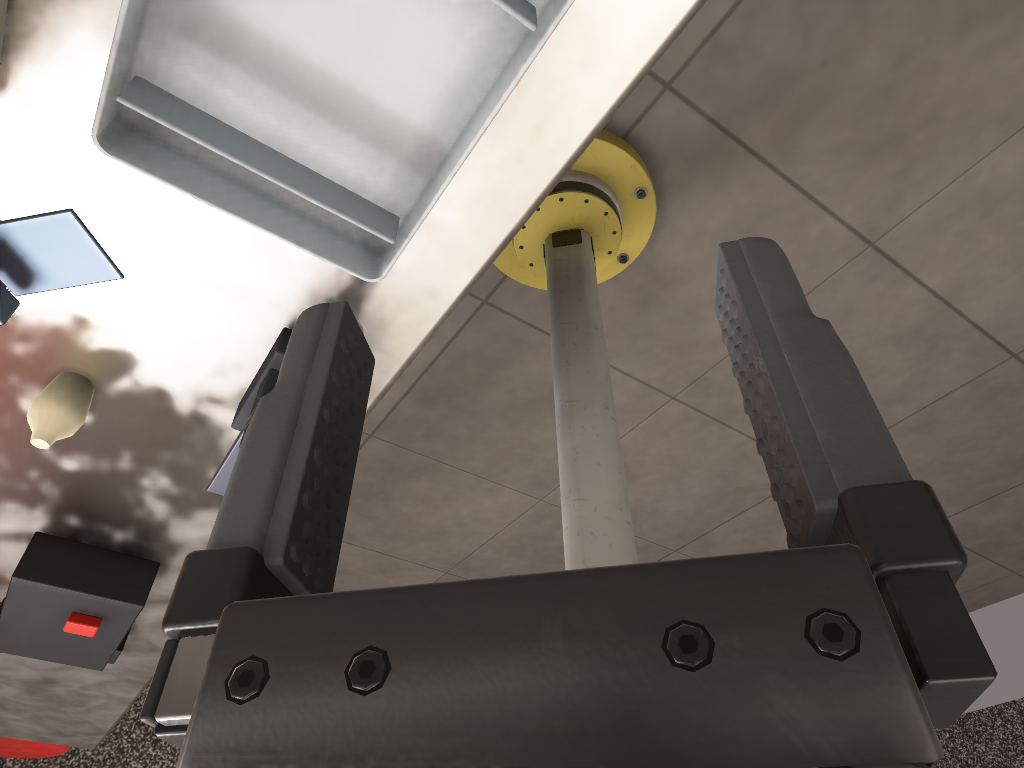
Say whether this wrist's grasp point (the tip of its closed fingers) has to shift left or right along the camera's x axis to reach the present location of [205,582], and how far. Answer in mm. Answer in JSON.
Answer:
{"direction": "left", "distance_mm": 44}

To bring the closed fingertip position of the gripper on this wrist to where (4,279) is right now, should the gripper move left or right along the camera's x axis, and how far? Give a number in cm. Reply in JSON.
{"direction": "left", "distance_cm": 33.3}

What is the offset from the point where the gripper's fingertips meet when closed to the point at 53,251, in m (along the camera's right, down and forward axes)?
(-0.290, -0.067, 0.288)

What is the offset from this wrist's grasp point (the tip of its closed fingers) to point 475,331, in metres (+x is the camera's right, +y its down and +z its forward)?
(-0.092, -0.111, 1.486)

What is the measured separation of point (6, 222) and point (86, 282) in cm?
5.3

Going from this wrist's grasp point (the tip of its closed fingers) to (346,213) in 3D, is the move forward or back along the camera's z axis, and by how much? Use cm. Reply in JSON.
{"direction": "forward", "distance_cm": 21.9}

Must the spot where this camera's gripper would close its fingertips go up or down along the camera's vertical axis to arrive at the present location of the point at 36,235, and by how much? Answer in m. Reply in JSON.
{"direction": "up", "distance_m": 0.075}

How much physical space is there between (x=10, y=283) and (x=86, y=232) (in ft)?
0.256

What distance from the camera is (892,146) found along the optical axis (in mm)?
1271

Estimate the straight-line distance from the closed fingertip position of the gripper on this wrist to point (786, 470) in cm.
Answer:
5.8

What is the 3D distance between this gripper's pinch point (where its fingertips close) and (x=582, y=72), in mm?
259

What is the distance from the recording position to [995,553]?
2.437 meters

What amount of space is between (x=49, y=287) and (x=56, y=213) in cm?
6.5

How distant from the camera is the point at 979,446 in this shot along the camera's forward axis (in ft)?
6.441

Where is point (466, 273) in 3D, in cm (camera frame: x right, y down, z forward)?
(-3.0, -7.2, 43.6)

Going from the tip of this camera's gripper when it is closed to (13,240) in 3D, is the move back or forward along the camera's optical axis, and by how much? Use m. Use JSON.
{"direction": "forward", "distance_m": 0.282}

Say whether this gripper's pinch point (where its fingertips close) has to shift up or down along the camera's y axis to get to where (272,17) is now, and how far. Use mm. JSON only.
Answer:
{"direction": "up", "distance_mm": 159}

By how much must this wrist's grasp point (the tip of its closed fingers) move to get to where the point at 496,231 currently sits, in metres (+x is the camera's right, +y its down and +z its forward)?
(-0.014, -0.079, 0.283)

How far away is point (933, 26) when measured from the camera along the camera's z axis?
111.4cm

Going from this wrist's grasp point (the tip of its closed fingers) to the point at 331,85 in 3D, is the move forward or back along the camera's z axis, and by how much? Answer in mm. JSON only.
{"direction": "forward", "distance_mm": 214}
